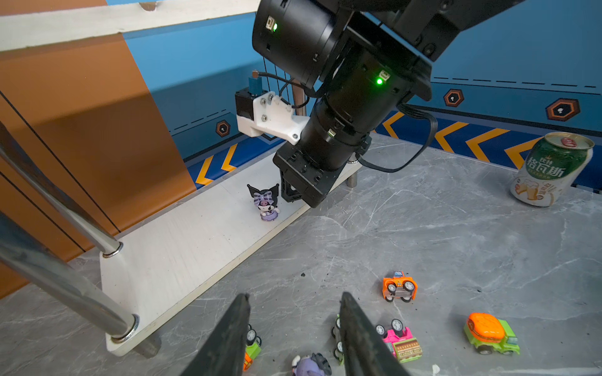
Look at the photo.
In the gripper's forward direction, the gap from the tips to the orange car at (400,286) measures 13.9cm.
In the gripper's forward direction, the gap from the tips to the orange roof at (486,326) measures 8.2cm.
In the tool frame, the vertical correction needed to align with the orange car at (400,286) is 16.3cm down.
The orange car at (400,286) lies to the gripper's right.
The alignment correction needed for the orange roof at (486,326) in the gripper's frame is 22.1cm right and 15.5cm down.
